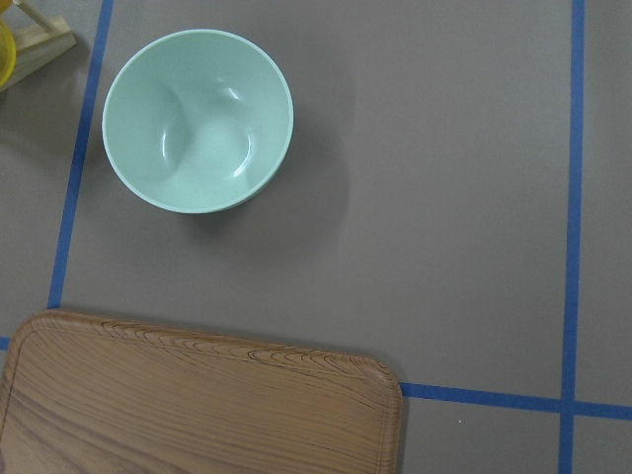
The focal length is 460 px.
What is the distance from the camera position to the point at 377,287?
0.355 meters

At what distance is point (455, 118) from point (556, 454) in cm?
26.5

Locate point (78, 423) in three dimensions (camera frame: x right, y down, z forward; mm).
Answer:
(-176, 136, 339)

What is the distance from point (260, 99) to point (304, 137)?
0.048m

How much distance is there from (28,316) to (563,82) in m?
0.471

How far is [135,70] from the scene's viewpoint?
33.7 cm

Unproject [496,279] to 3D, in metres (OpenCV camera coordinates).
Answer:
(0.138, 0.031, 0.353)

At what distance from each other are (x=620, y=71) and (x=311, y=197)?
275 mm

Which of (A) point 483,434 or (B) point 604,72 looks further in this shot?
(B) point 604,72

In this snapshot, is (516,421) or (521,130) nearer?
(516,421)

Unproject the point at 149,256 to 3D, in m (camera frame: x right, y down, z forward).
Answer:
(-0.133, 0.013, 0.366)

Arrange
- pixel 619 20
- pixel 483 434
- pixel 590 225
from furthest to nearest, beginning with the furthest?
pixel 619 20, pixel 590 225, pixel 483 434

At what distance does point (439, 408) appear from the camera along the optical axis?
33.9cm

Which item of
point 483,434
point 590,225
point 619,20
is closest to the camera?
point 483,434

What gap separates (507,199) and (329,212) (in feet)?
0.460

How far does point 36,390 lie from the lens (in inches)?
13.56

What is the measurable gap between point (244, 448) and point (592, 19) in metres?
0.443

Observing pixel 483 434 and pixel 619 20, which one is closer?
pixel 483 434

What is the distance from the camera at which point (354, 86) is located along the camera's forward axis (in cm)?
38.2

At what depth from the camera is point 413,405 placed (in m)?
0.340

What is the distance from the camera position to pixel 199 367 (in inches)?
13.48

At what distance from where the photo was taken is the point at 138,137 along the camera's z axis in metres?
0.349

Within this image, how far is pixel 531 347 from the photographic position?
34.4cm
